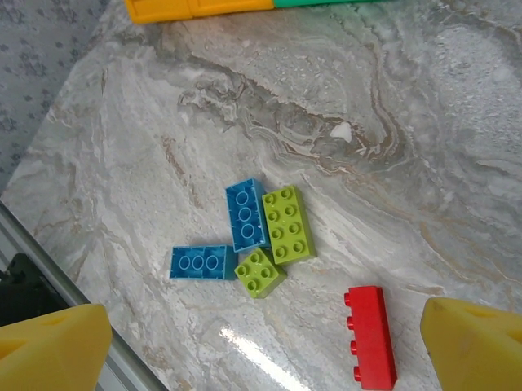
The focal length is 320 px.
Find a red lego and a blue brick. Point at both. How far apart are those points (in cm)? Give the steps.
Red lego: at (376, 372), depth ≈ 20.1 cm
Blue brick: at (210, 262), depth ≈ 29.8 cm
Difference across the image ≈ 13.1 cm
Depth difference = 29.8 - 20.1 = 9.7 cm
Straight-line distance = √(difference across the image² + depth difference²) = √(13.1² + 9.7²) = 16.3 cm
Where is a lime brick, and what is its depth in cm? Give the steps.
Location: (285, 212)
Edges: (278, 190), (296, 261)
Size in pixels = √((296 - 278)² + (261 - 190)²) = 73 px
Physical size ≈ 6.3 cm
Depth = focal length · physical size / size in pixels = 320 · 6.3 / 73 = 27.6 cm
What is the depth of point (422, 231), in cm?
24.0
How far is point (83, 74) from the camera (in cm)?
54.0
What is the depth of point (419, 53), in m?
0.280
